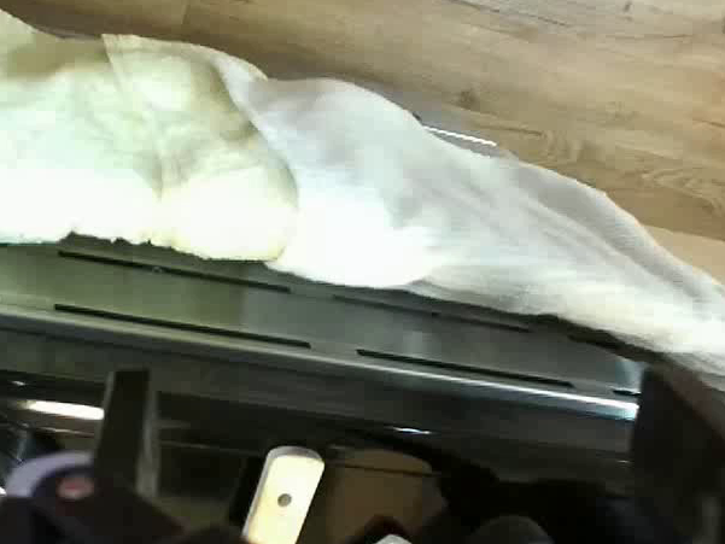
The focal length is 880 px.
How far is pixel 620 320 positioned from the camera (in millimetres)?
510

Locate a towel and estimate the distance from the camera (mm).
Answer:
(36, 145), 401 mm

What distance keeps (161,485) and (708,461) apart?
289mm

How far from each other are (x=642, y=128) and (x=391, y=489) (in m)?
1.153

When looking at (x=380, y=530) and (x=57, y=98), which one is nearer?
(x=380, y=530)

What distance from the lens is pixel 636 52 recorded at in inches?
54.32

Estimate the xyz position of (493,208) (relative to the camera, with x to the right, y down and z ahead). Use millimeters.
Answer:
(73, -36, 527)

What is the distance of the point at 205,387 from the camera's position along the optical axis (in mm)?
380

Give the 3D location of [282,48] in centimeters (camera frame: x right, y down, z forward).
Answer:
(-11.2, -30.6, 122.7)

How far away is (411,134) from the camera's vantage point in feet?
1.835

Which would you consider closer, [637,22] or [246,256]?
[246,256]

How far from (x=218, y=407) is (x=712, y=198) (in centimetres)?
133.8

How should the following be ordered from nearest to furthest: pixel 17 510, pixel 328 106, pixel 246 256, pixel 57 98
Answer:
pixel 17 510
pixel 246 256
pixel 57 98
pixel 328 106

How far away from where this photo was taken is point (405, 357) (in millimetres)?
465

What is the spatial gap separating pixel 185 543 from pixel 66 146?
34.8 centimetres

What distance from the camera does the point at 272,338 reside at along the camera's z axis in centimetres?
43.7

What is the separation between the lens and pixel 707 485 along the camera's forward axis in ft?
0.474

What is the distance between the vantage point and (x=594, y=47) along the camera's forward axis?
53.40 inches
